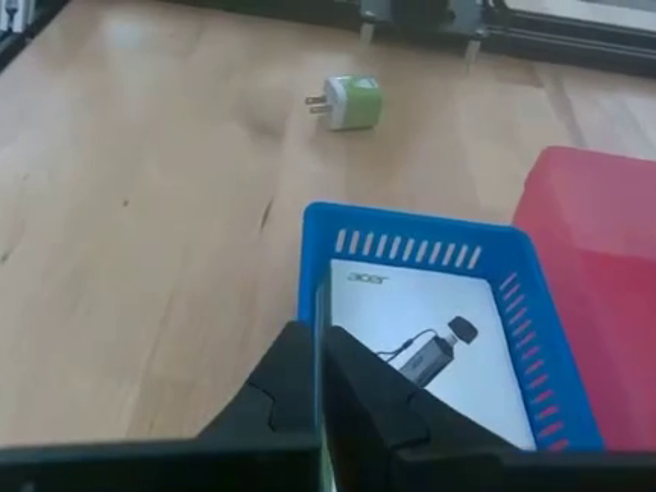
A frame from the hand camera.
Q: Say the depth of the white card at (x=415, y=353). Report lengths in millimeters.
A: Maybe 218 mm.
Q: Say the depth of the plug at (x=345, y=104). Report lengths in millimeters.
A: Maybe 364 mm.
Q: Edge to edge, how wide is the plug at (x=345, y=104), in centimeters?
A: roughly 4 cm
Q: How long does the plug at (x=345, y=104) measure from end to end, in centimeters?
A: close to 6 cm
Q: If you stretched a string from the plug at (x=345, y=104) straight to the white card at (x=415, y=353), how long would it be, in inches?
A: Close to 9 in.
